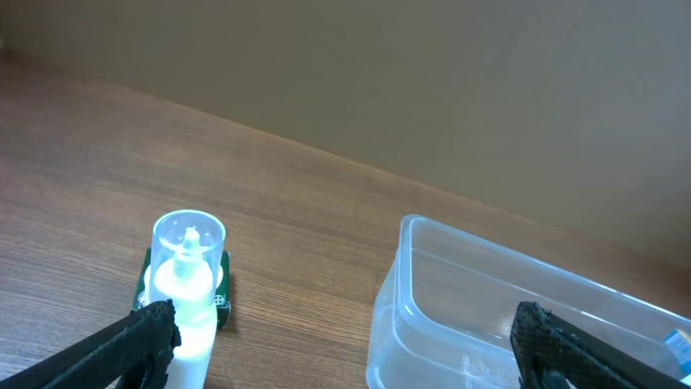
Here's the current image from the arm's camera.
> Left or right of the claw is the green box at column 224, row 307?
left
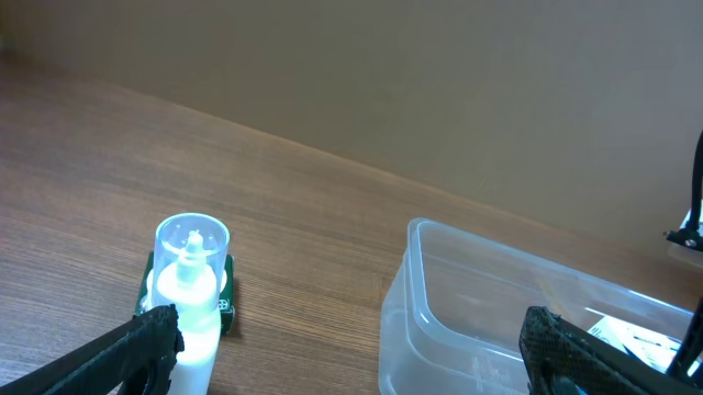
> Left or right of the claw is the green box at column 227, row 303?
left
